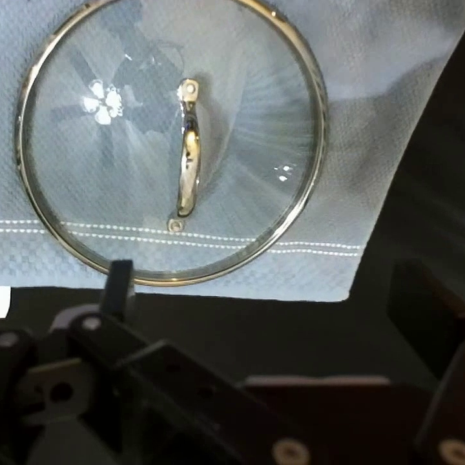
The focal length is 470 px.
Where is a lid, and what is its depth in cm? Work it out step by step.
Pixel: (172, 120)
Edge pixels: (17, 142), (323, 142)
Size in the image = 323 - 17 = 306 px
Physical size: about 25.7 cm
Distance = focal length * physical size / size in the image = 470 * 25.7 / 306 = 39.5 cm
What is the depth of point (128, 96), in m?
0.375
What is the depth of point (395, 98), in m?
0.414
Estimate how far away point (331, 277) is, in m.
0.492
